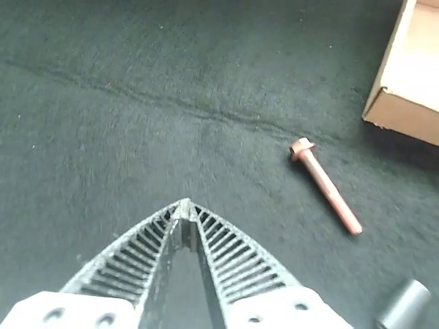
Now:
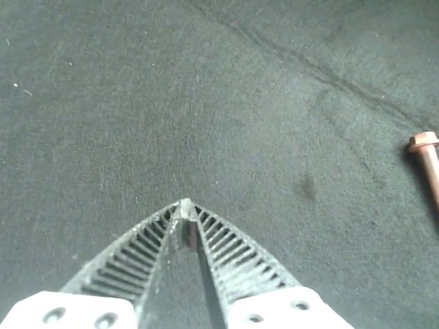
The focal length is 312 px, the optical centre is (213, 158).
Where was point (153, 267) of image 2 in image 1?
on the gripper
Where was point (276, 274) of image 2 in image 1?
on the gripper
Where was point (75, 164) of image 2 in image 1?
out of view
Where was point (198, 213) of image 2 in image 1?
on the gripper
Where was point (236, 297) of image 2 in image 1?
on the gripper
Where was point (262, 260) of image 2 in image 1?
on the gripper
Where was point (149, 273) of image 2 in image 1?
on the gripper
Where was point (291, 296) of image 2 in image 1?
on the gripper
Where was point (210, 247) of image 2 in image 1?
on the gripper
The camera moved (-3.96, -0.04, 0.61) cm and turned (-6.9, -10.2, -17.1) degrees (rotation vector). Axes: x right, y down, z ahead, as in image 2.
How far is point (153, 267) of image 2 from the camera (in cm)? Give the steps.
Same point in image 1: it moves with the camera, so can't triangulate
Depth ≈ 9.2 cm
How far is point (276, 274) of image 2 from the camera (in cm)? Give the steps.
Same point in image 1: it moves with the camera, so can't triangulate
Depth ≈ 9.0 cm
